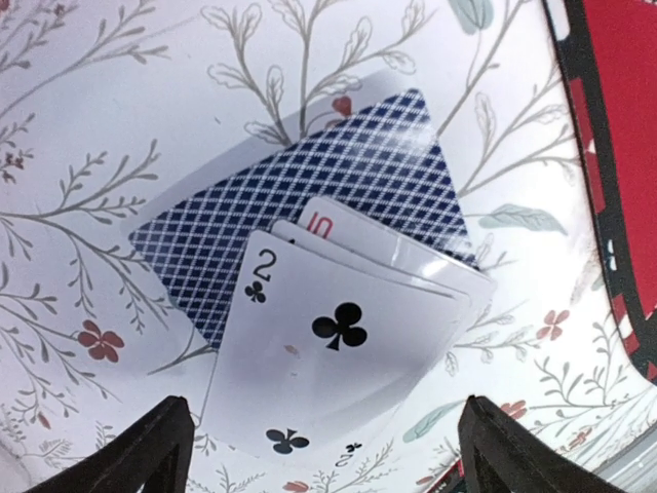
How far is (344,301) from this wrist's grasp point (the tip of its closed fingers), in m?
0.04

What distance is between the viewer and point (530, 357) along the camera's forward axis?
11.3 centimetres

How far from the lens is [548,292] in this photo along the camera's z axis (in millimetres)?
104

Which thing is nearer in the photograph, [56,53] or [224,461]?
[56,53]

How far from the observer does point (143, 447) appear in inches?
2.55

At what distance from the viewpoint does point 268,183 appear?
3.42 inches

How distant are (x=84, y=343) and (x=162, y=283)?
0.05 metres

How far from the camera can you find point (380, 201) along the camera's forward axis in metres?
0.09

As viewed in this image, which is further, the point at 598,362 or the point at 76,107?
the point at 598,362

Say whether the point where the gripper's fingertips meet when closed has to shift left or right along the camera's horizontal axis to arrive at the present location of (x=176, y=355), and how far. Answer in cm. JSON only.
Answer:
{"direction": "left", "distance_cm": 5.0}

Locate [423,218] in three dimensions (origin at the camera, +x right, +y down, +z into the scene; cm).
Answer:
(2.6, -0.6, 9.2)

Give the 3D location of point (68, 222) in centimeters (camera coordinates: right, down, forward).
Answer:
(-7.9, -0.6, 8.8)

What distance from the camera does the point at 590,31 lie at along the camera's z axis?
0.07 meters

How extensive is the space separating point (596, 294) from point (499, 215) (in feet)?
0.20

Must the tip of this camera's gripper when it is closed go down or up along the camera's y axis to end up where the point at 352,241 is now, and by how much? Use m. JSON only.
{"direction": "up", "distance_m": 0.052}

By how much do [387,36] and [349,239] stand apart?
54 mm

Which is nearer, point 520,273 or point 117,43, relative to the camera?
point 117,43

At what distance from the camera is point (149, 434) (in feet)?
0.23

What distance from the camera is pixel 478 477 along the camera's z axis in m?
0.08

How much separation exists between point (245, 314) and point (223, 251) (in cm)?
2.0

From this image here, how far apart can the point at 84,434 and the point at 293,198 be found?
14.8 cm

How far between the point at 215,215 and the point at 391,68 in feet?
0.19

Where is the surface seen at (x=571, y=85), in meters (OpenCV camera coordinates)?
(0.073, -0.047, 0.080)

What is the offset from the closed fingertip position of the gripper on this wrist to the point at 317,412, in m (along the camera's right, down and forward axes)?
(-0.003, 0.006, 0.016)

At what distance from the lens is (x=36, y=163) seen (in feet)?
0.27
